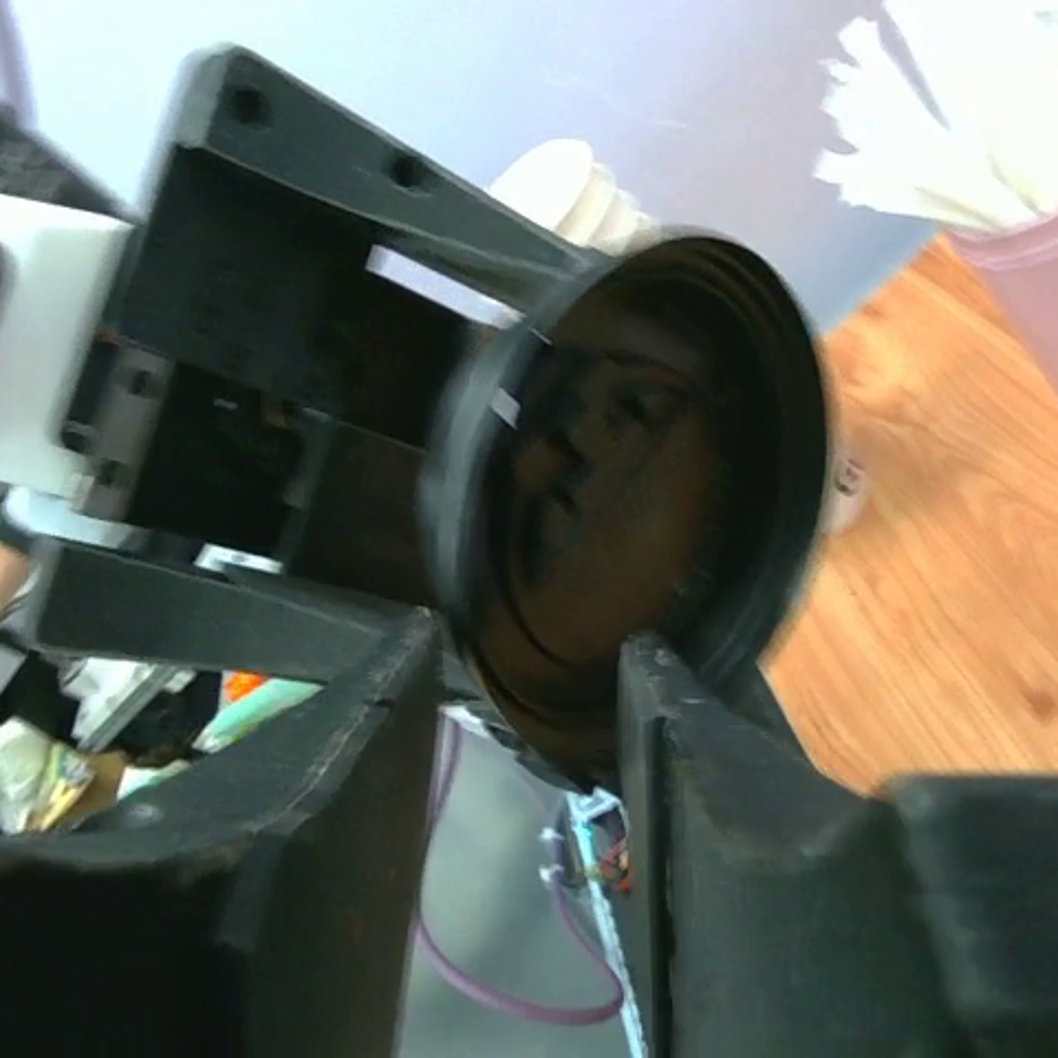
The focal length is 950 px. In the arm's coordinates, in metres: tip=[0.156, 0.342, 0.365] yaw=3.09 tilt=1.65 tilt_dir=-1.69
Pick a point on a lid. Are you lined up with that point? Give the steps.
Lid: at (633, 463)
Going straight down, the gripper lands: right of the picture
Gap right in the picture: about 0.016 m (as if seen from straight overhead; perspective puts the point's pixel left of the landing spot)
Gap up in the picture: about 0.039 m
Picture right, in the arm's axes = (cos(yaw), sin(yaw)) = (cos(3.09), sin(3.09)) = (-0.999, 0.052)
Picture up, in the arm's axes = (-sin(yaw), cos(yaw)) = (-0.052, -0.999)
Move = gap right * picture right + gap up * picture up = 0.016 * (-0.999, 0.052) + 0.039 * (-0.052, -0.999) = (-0.018, -0.038) m
New position = tip + move = (0.156, 0.342) + (-0.018, -0.038) = (0.138, 0.304) m
Length of the move = sqrt((-0.018)^2 + (-0.038)^2) = 0.042 m
Lined up (within 0.02 m)? 0.042 >= 0.02, so no
